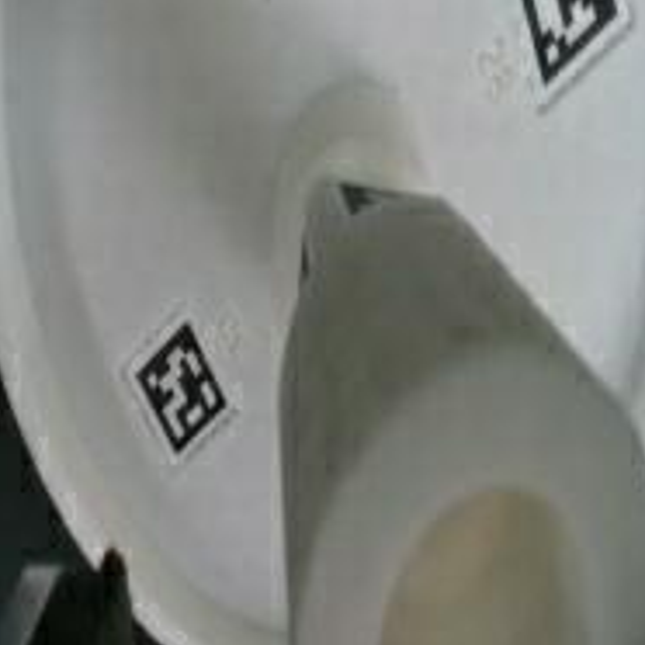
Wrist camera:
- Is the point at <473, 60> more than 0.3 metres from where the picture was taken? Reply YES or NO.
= NO
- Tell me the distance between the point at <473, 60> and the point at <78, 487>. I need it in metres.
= 0.137
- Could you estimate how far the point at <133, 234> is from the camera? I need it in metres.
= 0.161
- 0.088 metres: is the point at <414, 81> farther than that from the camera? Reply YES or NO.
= YES
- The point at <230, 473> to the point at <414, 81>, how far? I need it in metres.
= 0.092
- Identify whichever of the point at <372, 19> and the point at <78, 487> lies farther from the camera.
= point at <78, 487>
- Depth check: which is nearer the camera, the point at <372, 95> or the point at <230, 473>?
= point at <372, 95>
